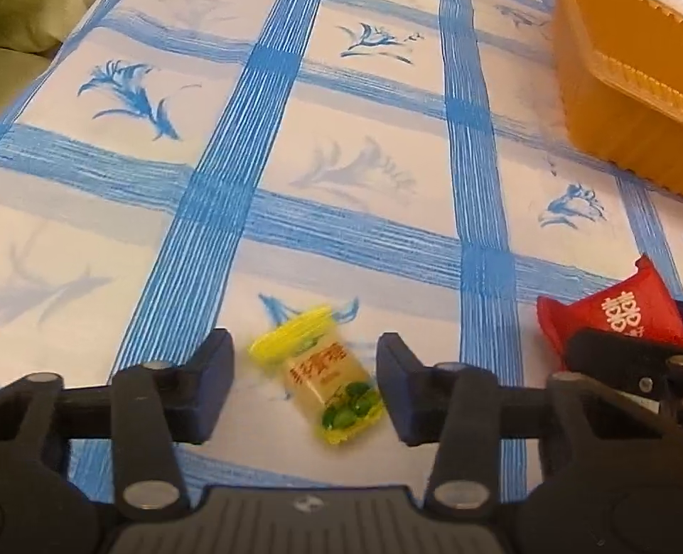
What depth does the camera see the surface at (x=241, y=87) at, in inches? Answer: Around 9.9 inches.
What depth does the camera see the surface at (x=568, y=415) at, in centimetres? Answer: Around 8.2 centimetres.
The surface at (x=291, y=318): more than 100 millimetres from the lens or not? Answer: Yes.
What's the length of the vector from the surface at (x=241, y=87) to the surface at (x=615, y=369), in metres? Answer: Around 0.212 metres.
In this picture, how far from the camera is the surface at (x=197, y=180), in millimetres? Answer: Around 211 millimetres.
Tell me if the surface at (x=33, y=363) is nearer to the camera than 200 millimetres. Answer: Yes.
